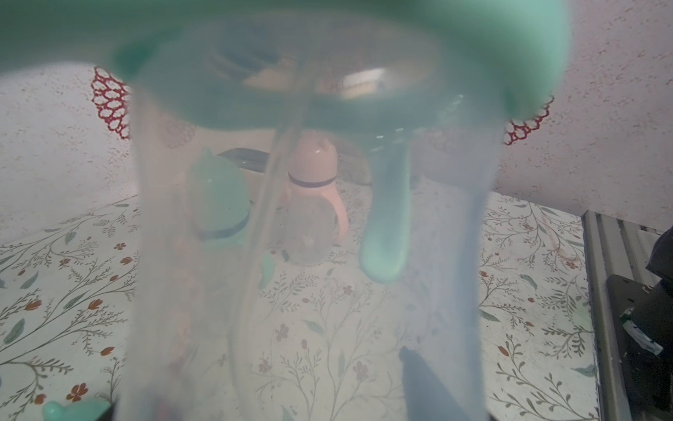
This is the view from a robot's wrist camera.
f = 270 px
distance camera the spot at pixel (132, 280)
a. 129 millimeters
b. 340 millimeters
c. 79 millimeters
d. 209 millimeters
b
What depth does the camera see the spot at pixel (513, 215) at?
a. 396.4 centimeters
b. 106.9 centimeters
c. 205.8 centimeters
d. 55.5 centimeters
d
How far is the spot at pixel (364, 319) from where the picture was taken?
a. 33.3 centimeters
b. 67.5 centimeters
a
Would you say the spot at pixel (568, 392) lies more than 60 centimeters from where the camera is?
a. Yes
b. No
b
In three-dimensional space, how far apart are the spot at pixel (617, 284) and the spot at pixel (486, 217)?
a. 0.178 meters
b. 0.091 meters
a
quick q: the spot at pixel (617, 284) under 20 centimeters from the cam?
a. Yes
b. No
b
